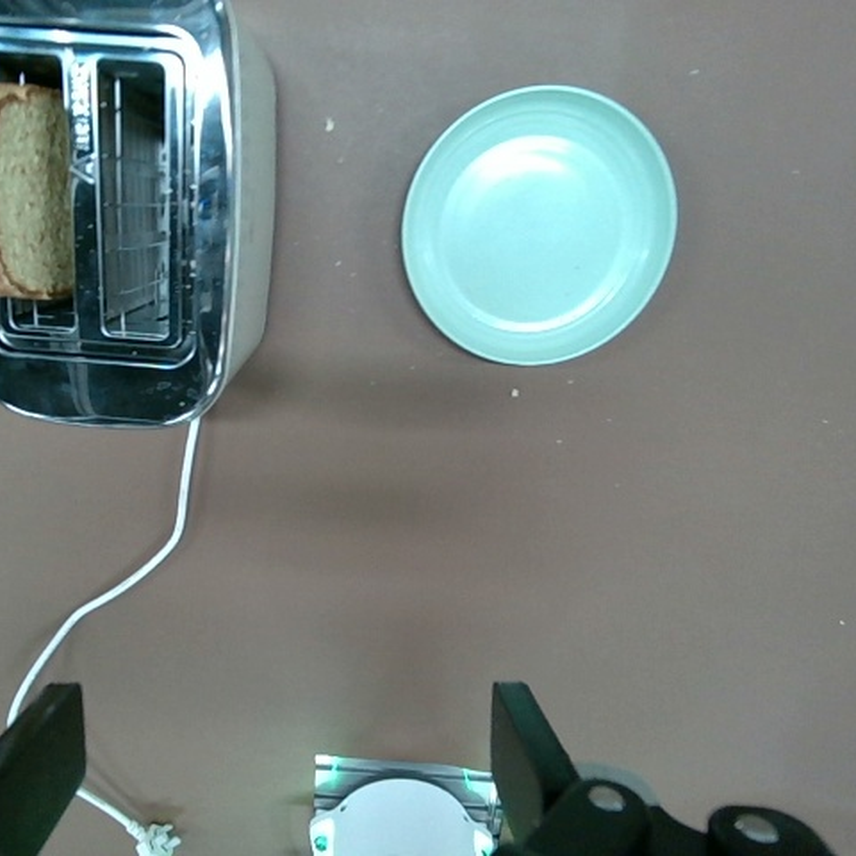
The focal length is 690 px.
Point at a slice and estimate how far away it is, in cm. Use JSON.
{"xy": [9, 132], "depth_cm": 32.8}
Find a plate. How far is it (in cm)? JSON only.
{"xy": [539, 213], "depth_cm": 51.9}
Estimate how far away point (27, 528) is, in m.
0.62
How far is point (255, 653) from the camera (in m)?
0.66
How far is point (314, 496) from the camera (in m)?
0.60
